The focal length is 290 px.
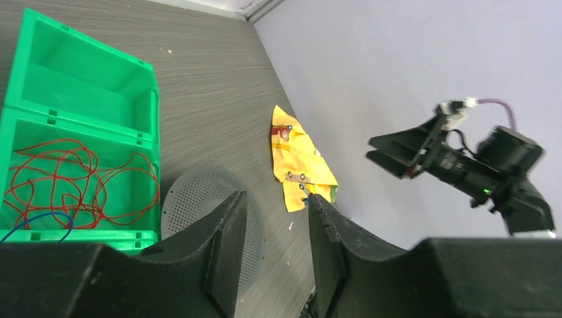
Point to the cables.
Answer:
(66, 179)

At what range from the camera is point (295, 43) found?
0.870m

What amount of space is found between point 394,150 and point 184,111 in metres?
0.379

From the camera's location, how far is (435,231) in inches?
33.83

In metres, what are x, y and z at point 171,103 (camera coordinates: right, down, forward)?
(-0.196, -0.102, 0.511)

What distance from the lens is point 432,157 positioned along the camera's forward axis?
47.1 cm

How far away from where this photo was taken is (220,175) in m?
0.459

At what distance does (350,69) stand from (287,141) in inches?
11.54

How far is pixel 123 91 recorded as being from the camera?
1.403ft

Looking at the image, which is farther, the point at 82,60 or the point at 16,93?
the point at 82,60

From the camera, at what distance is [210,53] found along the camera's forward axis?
655 mm

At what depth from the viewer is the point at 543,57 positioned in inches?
25.40

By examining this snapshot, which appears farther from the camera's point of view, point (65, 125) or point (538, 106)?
point (538, 106)

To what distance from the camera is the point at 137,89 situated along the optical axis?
432mm

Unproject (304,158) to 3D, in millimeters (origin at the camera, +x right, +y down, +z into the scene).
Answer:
(64, -8, 770)

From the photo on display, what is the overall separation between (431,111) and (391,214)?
0.335m

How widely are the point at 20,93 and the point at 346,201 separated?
2.783ft

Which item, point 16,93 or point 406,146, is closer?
point 16,93
